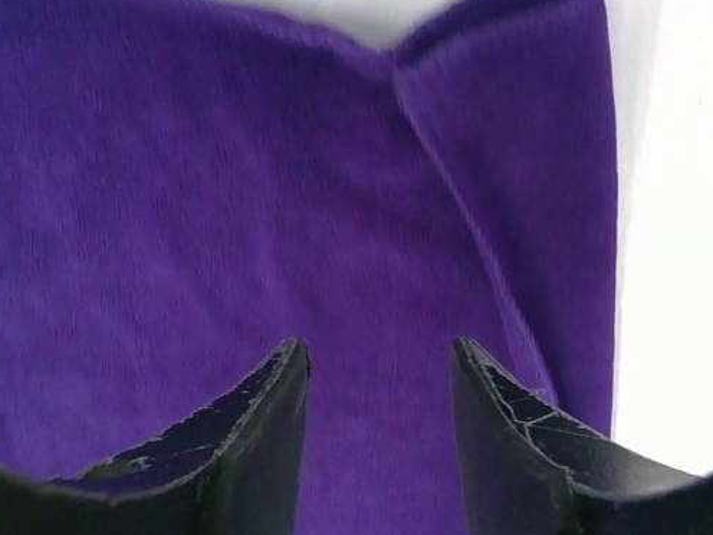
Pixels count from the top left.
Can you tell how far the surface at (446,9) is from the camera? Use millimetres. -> Around 177 millimetres.
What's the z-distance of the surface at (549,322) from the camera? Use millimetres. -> It's about 210 millimetres away.
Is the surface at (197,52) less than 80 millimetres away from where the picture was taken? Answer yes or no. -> No
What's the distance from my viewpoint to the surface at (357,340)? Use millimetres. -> That's 225 millimetres.
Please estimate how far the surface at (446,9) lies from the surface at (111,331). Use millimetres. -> roughly 164 millimetres
